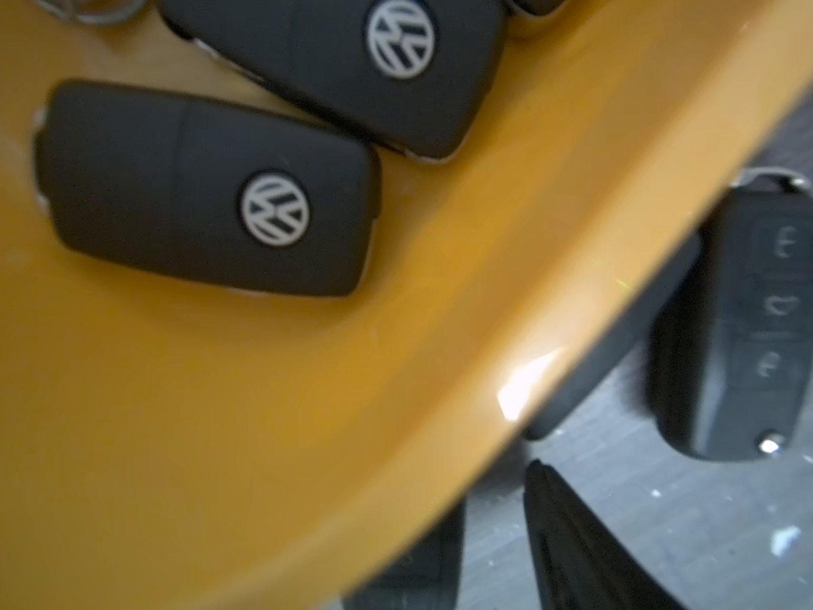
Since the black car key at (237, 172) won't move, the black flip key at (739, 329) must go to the left in the image to meet it.
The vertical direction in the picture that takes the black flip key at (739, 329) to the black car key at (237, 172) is up.
